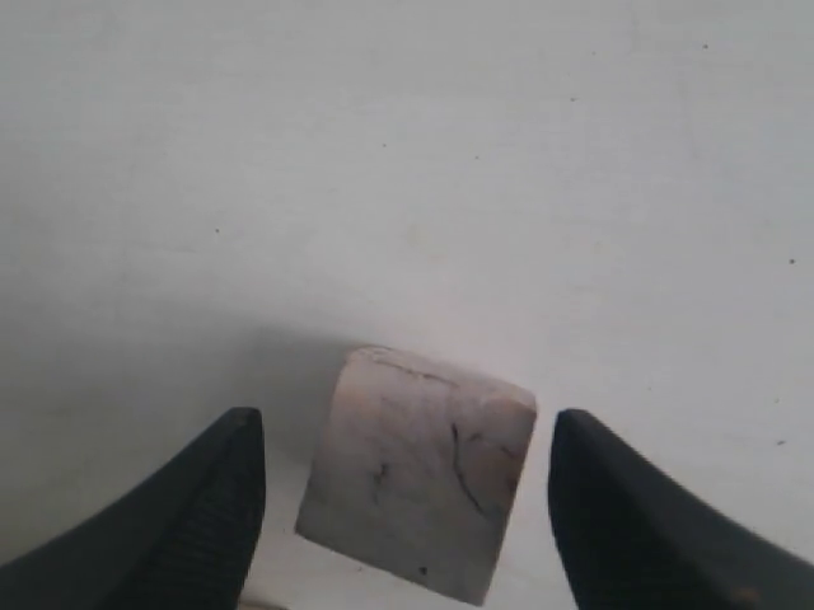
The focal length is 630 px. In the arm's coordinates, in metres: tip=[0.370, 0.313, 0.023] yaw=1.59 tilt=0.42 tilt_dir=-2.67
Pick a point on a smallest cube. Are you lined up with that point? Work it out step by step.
Smallest cube: pixel (419, 469)
Going straight down, the gripper lands at: (413, 456)
Gap right in the picture ≈ 0.001 m
Gap up in the picture ≈ -0.002 m
Picture right, in the arm's axes = (cos(yaw), sin(yaw)) = (cos(1.59), sin(1.59)) = (-0.019, 1.000)
Picture up, in the arm's axes = (-sin(yaw), cos(yaw)) = (-1.000, -0.019)
Move = gap right × picture right + gap up × picture up = 0.001 × (-0.019, 1.000) + (-0.002) × (-1.000, -0.019) = (0.002, 0.001) m
Goal = tip + move = (0.370, 0.313) + (0.002, 0.001) = (0.372, 0.314) m
Length of the move = √(0.002² + 0.001²) = 0.002 m
Lined up (within 0.02 m)? 0.002 < 0.02, so yes
